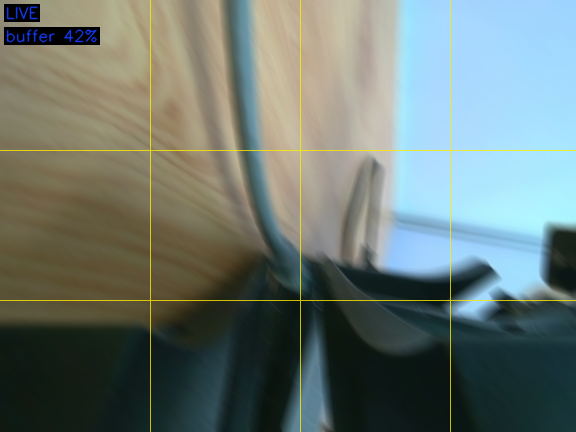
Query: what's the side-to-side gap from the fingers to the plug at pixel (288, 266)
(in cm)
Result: left by 0.1 cm
